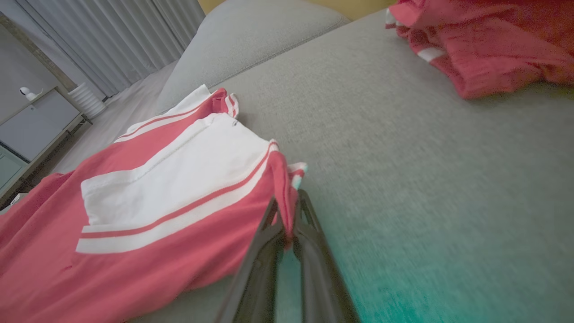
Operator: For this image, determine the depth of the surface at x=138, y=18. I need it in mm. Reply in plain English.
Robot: The surface at x=138, y=18 has a depth from the camera of 2727 mm.
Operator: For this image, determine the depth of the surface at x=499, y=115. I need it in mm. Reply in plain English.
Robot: The surface at x=499, y=115 has a depth from the camera of 123 mm.
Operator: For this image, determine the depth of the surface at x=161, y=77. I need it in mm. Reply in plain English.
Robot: The surface at x=161, y=77 has a depth from the camera of 2672 mm.
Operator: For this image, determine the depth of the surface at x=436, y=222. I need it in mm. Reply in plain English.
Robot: The surface at x=436, y=222 has a depth from the camera of 103 mm.
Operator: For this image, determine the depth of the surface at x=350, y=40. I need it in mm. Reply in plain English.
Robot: The surface at x=350, y=40 has a depth from the camera of 265 mm.
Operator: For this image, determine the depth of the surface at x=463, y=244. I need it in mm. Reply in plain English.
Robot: The surface at x=463, y=244 has a depth from the camera of 94 mm.
